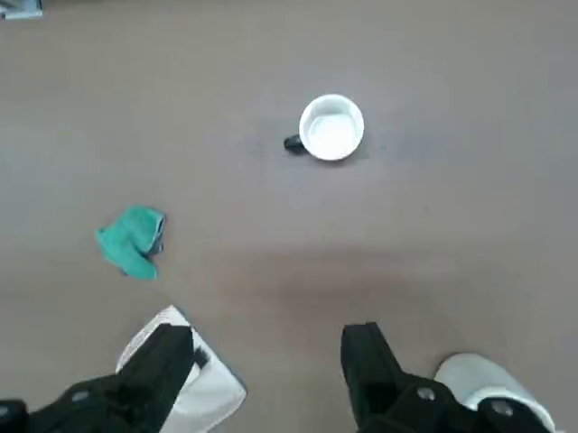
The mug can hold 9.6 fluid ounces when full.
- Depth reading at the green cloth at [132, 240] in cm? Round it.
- 62 centimetres
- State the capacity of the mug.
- The mug holds 9.6 fluid ounces.
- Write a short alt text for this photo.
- A mug and a crumpled green cloth lie on a plain brownish-grey surface in front of black gripper parts.
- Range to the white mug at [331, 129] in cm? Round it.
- 58 centimetres
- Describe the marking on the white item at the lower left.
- A dark, smudge-like patch
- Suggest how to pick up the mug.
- Grip it by the handle
